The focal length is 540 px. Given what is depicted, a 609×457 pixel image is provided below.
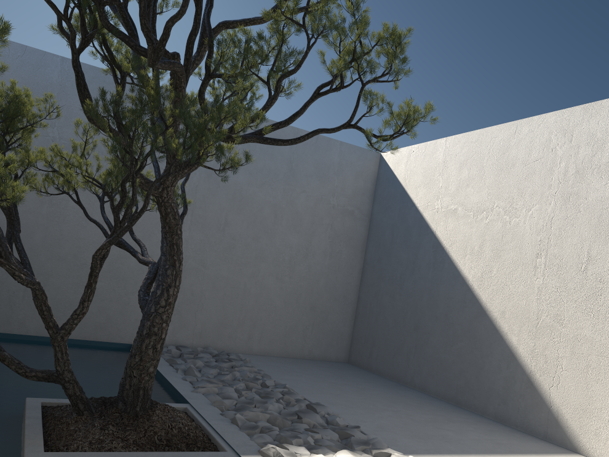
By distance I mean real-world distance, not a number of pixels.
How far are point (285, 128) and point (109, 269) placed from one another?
8.48ft

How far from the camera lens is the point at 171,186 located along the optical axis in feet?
9.87

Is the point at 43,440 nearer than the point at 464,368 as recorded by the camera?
Yes

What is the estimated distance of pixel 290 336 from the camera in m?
6.54

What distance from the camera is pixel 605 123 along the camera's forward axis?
4.35 meters

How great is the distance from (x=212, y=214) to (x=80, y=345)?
1.95 meters

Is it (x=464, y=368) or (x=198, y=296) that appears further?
(x=198, y=296)

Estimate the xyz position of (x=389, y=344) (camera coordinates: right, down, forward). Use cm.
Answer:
(98, 134, 622)

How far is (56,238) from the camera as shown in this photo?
5.42 meters

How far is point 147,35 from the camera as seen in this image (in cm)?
218

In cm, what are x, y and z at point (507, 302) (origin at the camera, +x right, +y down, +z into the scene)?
(182, 67, 482)

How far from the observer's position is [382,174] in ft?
23.1

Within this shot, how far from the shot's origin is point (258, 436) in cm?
309

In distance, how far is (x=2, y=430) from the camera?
8.94 feet

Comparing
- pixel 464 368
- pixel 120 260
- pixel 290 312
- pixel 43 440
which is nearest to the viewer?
pixel 43 440

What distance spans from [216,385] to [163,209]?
1.79m

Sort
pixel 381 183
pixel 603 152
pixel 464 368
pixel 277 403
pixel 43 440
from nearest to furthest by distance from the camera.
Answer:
pixel 43 440 < pixel 277 403 < pixel 603 152 < pixel 464 368 < pixel 381 183

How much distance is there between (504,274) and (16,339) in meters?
4.67

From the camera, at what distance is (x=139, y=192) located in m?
3.36

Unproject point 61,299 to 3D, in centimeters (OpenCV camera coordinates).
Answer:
(-244, 71, 542)

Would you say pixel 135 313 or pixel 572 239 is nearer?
pixel 572 239

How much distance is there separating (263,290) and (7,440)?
393 centimetres

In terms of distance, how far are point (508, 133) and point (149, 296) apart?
3.80m
